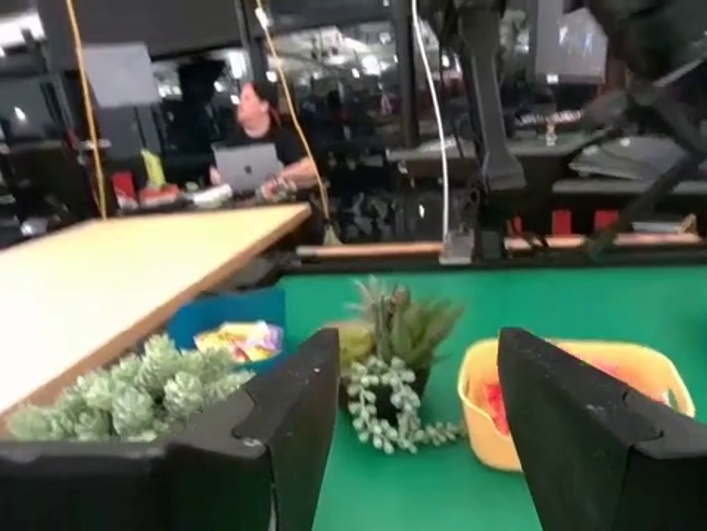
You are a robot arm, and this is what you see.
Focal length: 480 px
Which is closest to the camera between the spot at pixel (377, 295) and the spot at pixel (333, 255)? spot at pixel (377, 295)
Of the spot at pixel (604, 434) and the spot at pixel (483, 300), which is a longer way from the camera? spot at pixel (483, 300)
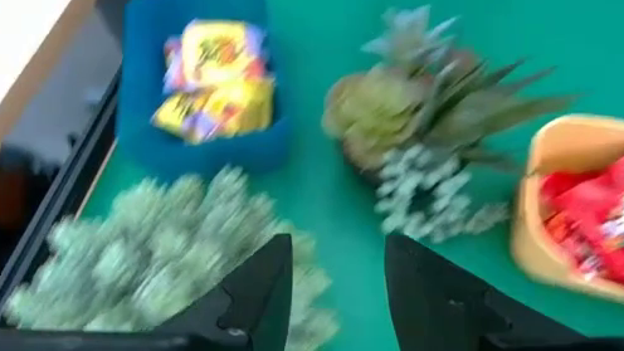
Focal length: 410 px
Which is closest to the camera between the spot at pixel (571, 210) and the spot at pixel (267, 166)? spot at pixel (571, 210)
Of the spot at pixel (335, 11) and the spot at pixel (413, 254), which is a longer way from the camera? spot at pixel (335, 11)
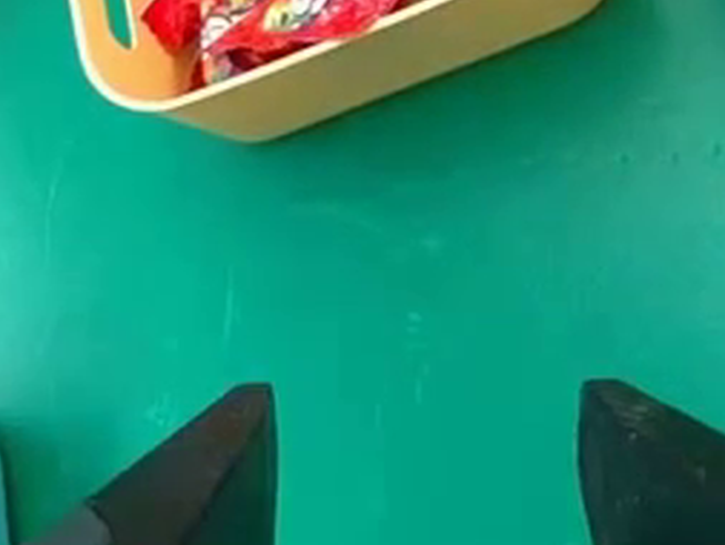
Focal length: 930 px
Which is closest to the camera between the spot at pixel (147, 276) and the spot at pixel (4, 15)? spot at pixel (147, 276)
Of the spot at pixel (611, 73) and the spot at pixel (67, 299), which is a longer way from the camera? spot at pixel (67, 299)
